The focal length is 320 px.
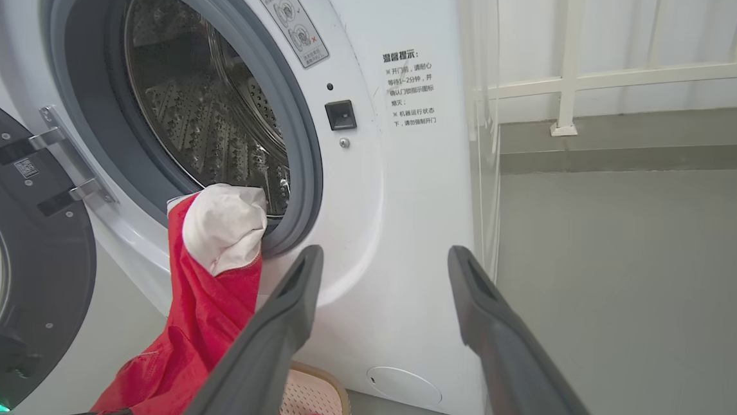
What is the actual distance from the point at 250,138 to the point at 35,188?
0.351 m

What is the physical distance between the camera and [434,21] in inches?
6.54

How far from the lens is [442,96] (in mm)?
187

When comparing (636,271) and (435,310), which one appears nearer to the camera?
(435,310)

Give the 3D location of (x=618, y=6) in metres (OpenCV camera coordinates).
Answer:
(0.612, -0.493, 0.711)

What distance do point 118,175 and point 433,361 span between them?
45.5 cm

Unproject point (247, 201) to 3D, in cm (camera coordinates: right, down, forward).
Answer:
(-12.8, -0.7, 33.5)

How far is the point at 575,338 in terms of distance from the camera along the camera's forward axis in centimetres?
49.7

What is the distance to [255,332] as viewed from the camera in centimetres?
6.9

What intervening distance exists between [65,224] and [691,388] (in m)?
0.866

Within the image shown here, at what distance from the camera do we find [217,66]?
60.8cm

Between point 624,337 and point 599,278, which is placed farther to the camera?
point 599,278

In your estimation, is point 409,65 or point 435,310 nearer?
point 409,65

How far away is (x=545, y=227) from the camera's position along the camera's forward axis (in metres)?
0.713

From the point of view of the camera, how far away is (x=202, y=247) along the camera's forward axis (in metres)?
0.323

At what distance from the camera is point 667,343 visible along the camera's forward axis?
0.453 meters

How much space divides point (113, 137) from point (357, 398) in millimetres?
509
